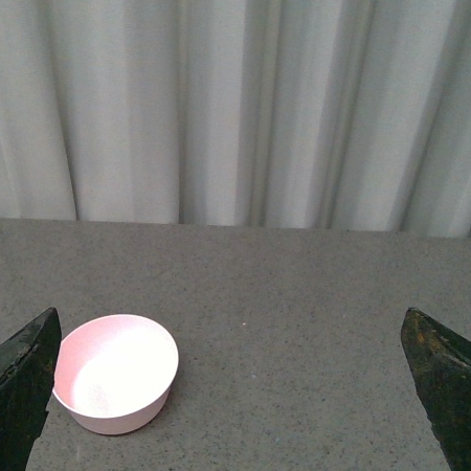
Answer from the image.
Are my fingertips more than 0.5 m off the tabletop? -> no
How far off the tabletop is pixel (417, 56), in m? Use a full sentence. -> Relative to the tabletop, the height of pixel (417, 56) is 0.28 m.
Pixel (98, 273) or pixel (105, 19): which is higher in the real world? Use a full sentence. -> The one that's higher is pixel (105, 19).
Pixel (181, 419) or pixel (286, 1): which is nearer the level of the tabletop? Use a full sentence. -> The one that's lower is pixel (181, 419).
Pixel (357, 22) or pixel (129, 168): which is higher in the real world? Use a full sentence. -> Of pixel (357, 22) and pixel (129, 168), pixel (357, 22) is higher.
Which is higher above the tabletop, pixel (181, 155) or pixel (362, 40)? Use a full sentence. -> The one that's higher is pixel (362, 40).
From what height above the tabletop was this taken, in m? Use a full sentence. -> The camera is 0.36 m above the tabletop.
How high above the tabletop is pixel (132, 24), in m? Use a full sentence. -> Measured up from the tabletop, pixel (132, 24) is at 0.31 m.
